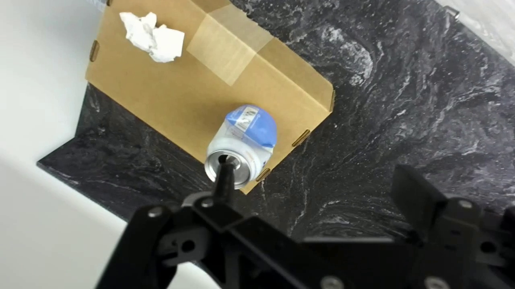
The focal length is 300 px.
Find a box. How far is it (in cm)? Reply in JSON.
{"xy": [236, 68], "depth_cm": 38.4}
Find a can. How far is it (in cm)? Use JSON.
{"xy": [244, 141], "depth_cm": 32.8}
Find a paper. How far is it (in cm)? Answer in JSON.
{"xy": [159, 40], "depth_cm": 36.1}
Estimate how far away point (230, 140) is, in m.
0.32
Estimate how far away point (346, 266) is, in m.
0.09
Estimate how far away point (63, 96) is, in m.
0.72
